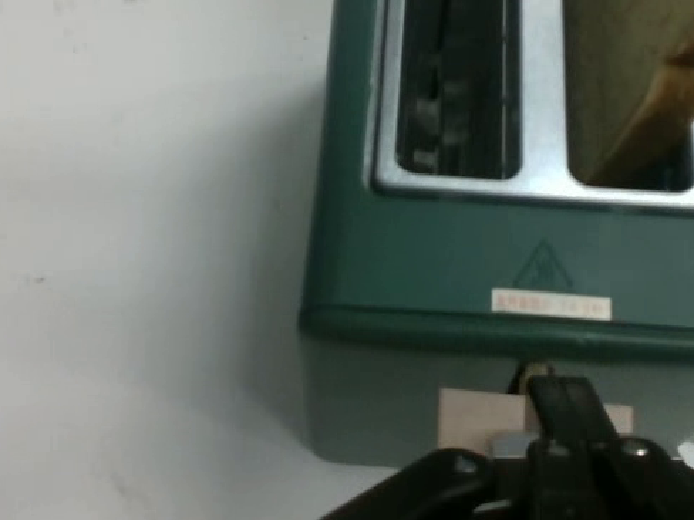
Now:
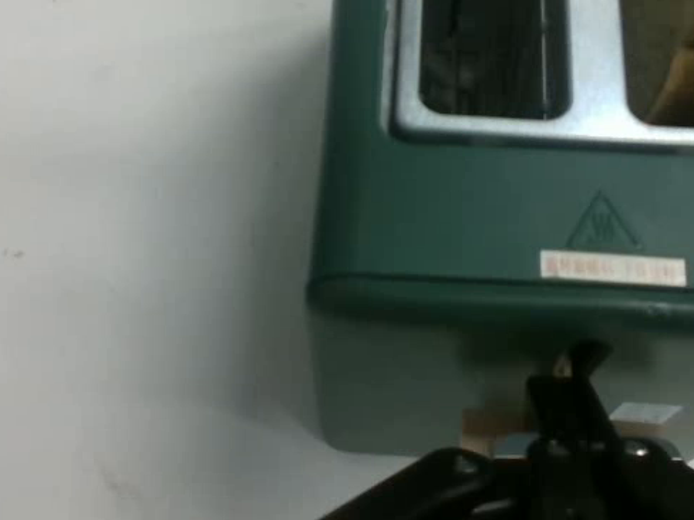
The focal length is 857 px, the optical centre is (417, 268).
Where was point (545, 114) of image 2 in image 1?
[503, 173]
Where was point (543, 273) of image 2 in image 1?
[494, 307]
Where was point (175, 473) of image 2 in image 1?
[177, 480]
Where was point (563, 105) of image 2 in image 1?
[515, 168]
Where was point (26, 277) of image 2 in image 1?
[46, 300]
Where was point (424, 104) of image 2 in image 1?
[399, 164]
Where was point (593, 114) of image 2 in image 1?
[539, 175]
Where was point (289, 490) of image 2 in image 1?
[280, 497]
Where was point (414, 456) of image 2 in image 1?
[395, 465]
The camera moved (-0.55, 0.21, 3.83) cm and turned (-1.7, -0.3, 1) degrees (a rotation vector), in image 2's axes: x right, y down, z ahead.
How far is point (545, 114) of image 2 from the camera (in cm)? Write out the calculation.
Same point in image 1: (503, 173)
Lens distortion: small
Corrected for the turn = (503, 173) rotated by (1.7, 0.3, -1) degrees = (506, 146)
Disparity in x = 506 − 545 = -39 px
Pixels from centre = 506 − 417 = 89 px
Depth = (focal length × move right − pixels from centre × move ahead) / disparity = (857 × (-0.55) − 89 × 3.83) / (-39) = (-471.35 − 340.87) / (-39) = -812.22 / (-39) = 20.8 cm
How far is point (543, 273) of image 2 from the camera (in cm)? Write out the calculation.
Same point in image 1: (494, 307)
Lens distortion: small
Corrected for the turn = (494, 307) rotated by (1.7, 0.3, -1) degrees = (499, 280)
Disparity in x = 499 − 543 = -44 px
Pixels from centre = 499 − 417 = 82 px
Depth = (focal length × move right − pixels from centre × move ahead) / disparity = (857 × (-0.55) − 82 × 3.83) / (-44) = (-471.35 − 314.06) / (-44) = -785.41 / (-44) = 17.9 cm
